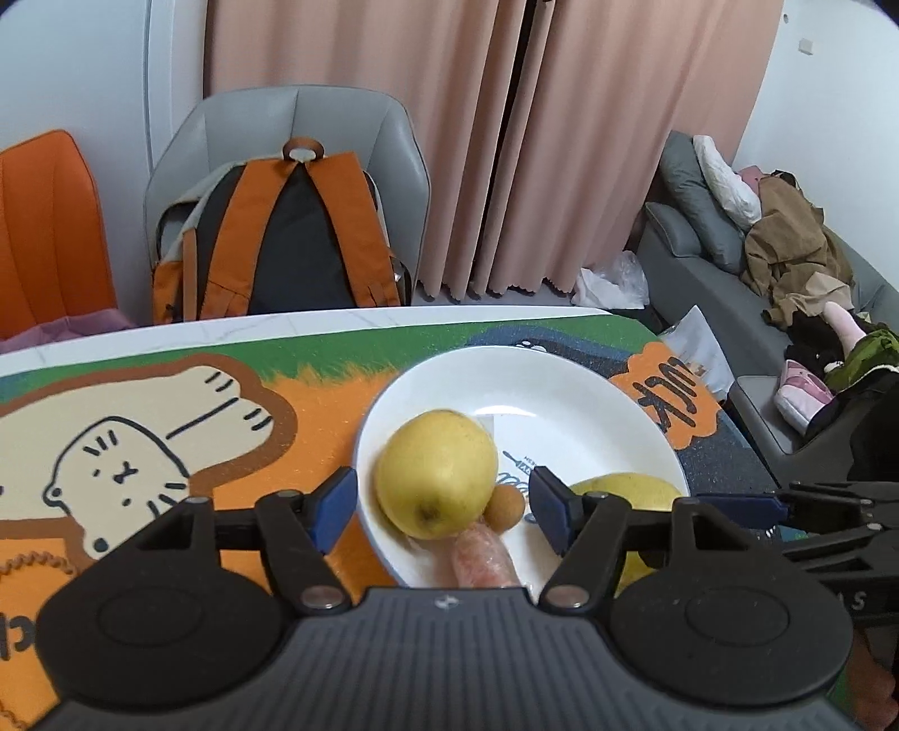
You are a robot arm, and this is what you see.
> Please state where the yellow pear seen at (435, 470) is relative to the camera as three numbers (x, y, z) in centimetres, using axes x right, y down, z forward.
(-0.4, 4.4, 18.9)
